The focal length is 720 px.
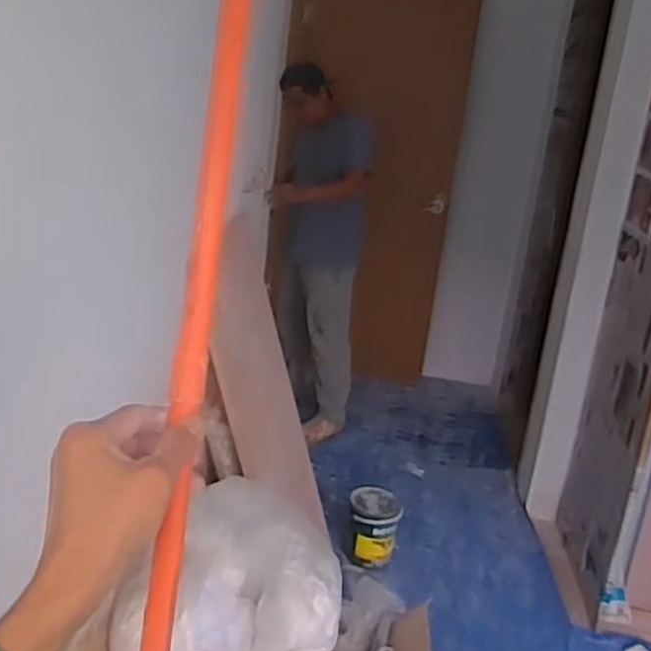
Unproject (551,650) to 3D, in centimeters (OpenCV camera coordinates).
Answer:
(69.8, 99.5, 246.1)

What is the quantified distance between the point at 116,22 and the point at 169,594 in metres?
0.664

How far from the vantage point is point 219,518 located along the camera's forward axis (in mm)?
1403

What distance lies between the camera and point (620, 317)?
102.74 inches

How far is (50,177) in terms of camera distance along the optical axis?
0.848 m

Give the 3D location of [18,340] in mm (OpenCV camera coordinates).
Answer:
(-372, 15, 859)

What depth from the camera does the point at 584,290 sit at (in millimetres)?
2822

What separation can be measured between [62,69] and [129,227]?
0.718 ft

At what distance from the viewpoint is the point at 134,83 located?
0.877 meters

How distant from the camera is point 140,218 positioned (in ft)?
3.082

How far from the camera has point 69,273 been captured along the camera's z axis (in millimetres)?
897

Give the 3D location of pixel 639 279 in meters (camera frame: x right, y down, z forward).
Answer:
(1.045, -0.171, 2.481)

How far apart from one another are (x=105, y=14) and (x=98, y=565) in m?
0.669

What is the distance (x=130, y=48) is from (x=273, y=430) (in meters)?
1.563

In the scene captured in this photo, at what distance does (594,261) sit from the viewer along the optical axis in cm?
276.0

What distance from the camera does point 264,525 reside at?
1.440 meters

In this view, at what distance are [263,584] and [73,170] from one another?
87.1 cm
